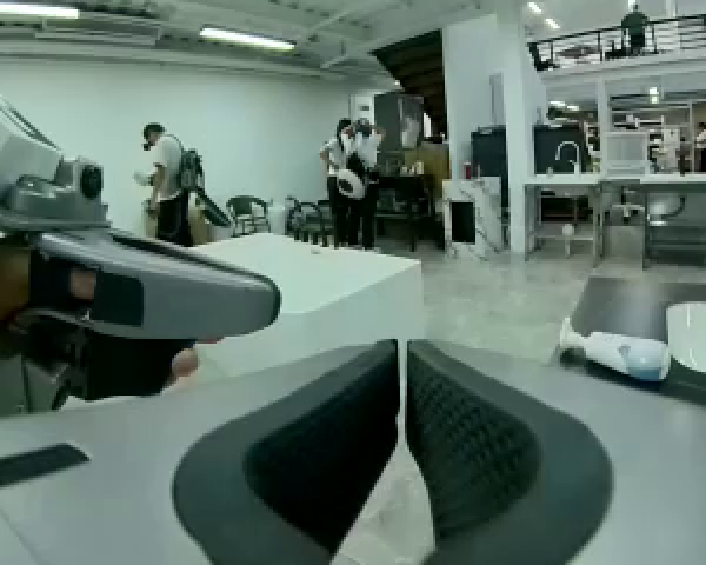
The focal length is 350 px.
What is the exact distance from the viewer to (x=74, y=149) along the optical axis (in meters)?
3.725

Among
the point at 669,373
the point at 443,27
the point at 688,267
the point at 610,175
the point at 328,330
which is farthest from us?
the point at 443,27

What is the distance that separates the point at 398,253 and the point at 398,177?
946mm

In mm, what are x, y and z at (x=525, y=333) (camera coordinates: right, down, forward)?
(1082, 367, 2188)

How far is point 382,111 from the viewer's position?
4.670 meters

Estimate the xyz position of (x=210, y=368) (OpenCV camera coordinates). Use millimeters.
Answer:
(-828, 525, 2142)

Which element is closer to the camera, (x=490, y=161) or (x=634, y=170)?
(x=634, y=170)

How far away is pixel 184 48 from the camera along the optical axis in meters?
3.980

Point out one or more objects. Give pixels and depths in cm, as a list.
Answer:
- bottle [617, 361]: 48.8 cm

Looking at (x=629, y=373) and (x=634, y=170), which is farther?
(x=634, y=170)

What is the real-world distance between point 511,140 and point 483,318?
2033 millimetres

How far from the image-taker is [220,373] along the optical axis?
2.081 metres

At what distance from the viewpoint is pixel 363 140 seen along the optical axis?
368.7cm

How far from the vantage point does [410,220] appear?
14.483ft

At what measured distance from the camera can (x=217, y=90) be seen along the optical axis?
450.1 cm

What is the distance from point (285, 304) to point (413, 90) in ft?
15.019

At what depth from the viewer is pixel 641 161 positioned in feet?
8.817

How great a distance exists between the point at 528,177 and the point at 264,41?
11.391 feet
